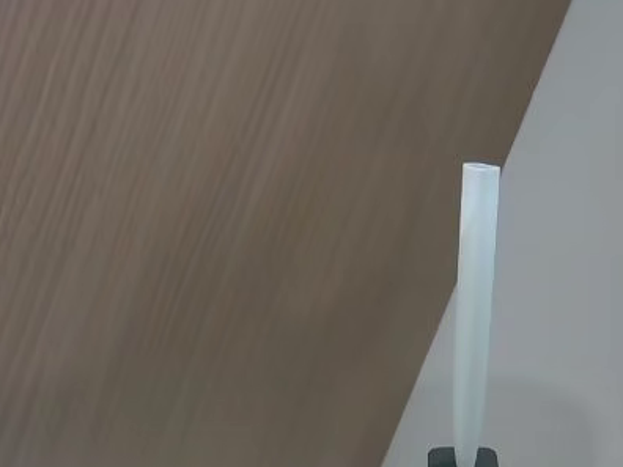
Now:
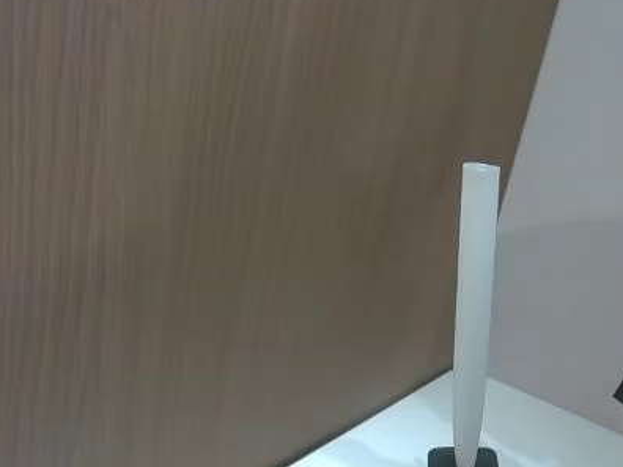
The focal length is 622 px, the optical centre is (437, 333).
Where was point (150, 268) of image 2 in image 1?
[80, 404]
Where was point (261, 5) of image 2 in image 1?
[230, 186]
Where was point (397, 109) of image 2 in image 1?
[338, 272]
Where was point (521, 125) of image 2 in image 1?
[451, 288]
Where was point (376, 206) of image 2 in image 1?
[307, 355]
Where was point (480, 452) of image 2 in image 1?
on the gripper
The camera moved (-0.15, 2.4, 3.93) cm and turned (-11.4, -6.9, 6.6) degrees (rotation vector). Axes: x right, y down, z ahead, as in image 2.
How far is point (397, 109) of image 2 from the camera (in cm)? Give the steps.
Match in image 1: (338, 272)
Lens distortion: small
Without the rotation = (338, 272) rotated by (11.4, 6.9, -6.6) degrees = (398, 153)
Shift in y = 153 − 109 = 44 px
Pixels from centre = 153 − 333 = -180 px
Depth = (focal length × move down − pixels from centre × move ahead) / shift = (622 × 2.4 − (-180) × 3.93) / 44 = (1492.8 − (-707.4)) / 44 = 2200.2 / 44 = 50.0 cm
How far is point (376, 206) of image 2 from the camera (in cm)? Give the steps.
Match in image 1: (307, 355)
Lens distortion: small
Without the rotation = (307, 355) rotated by (11.4, 6.9, -6.6) degrees = (379, 242)
Shift in y = 242 − 206 = 36 px
Pixels from centre = 242 − 333 = -91 px
Depth = (focal length × move down − pixels from centre × move ahead) / shift = (622 × 2.4 − (-91) × 3.93) / 36 = (1492.8 − (-357.63)) / 36 = 1850.43 / 36 = 51.4 cm
